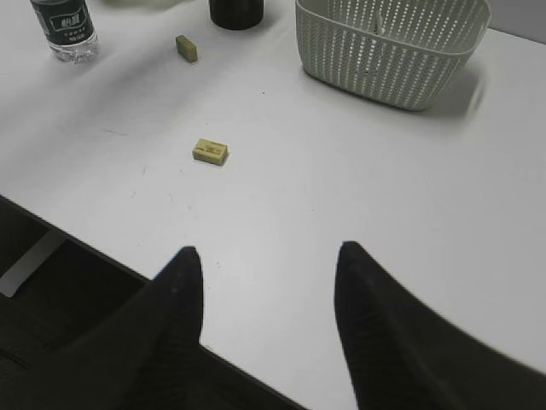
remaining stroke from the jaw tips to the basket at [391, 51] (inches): 14.0
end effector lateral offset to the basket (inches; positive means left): -5.2
